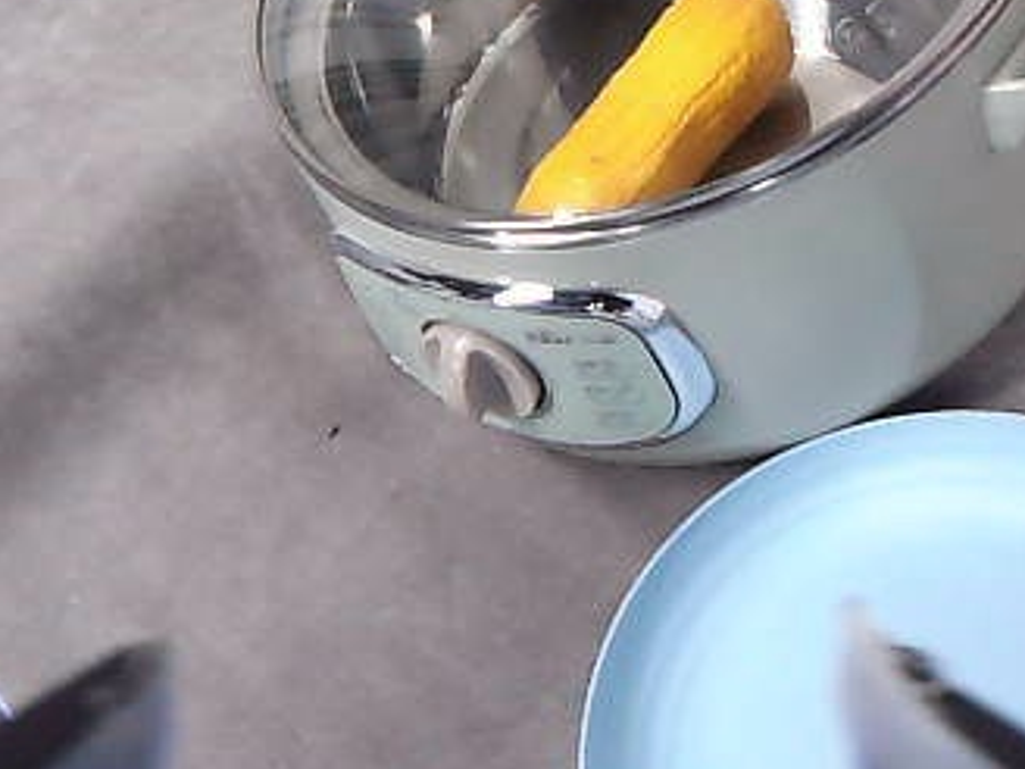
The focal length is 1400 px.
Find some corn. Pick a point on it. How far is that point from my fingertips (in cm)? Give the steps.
Where the fingertips would meet: pixel (514, 670), depth ≈ 13.4 cm
Corn: pixel (717, 57), depth ≈ 43.9 cm
Ahead = object depth − fingertip depth = 43.9 − 13.4 = 30.5 cm
Right of the fingertips ≈ 6.3 cm
Down from the fingertips ≈ -13.2 cm
Distance = √(ahead² + right² + down²) = √(30.5² + 6.3² + (-13.2)²) = 33.8 cm
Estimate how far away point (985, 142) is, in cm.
36.3
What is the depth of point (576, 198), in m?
0.425
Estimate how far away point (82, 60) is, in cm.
70.7
